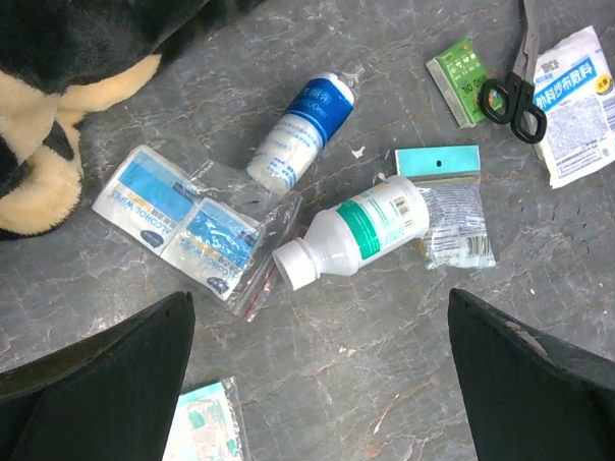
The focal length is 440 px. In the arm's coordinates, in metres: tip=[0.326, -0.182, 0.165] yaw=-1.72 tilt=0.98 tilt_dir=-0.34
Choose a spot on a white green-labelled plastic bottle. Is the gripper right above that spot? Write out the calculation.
White green-labelled plastic bottle: pixel (379, 219)
Where the gripper would land: (259, 289)
Error right in the picture ~ 0.068 m
Error up in the picture ~ 0.044 m
Picture right, in the arm's axes = (cos(yaw), sin(yaw)) = (cos(-1.72), sin(-1.72)) = (-0.149, -0.989)
Picture up, in the arm's axes = (-sin(yaw), cos(yaw)) = (0.989, -0.149)
Move = error right * picture right + error up * picture up = 0.068 * (-0.149, -0.989) + 0.044 * (0.989, -0.149) = (0.033, -0.074) m
Goal = tip + move = (0.326, -0.182) + (0.033, -0.074) = (0.359, -0.256) m
Distance to move = sqrt(0.033**2 + (-0.074)**2) = 0.081 m
Lined up (within 0.02 m)? 0.081 >= 0.02, so no
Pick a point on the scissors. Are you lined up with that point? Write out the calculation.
Scissors: pixel (513, 91)
Where the gripper would land: (259, 289)
Error right in the picture ~ 0.189 m
Error up in the picture ~ 0.148 m
Picture right, in the arm's axes = (cos(yaw), sin(yaw)) = (cos(-1.72), sin(-1.72)) = (-0.149, -0.989)
Picture up, in the arm's axes = (-sin(yaw), cos(yaw)) = (0.989, -0.149)
Move = error right * picture right + error up * picture up = 0.189 * (-0.149, -0.989) + 0.148 * (0.989, -0.149) = (0.118, -0.209) m
Goal = tip + move = (0.326, -0.182) + (0.118, -0.209) = (0.444, -0.391) m
Distance to move = sqrt(0.118**2 + (-0.209)**2) = 0.240 m
Lined up (within 0.02 m)? 0.240 >= 0.02, so no
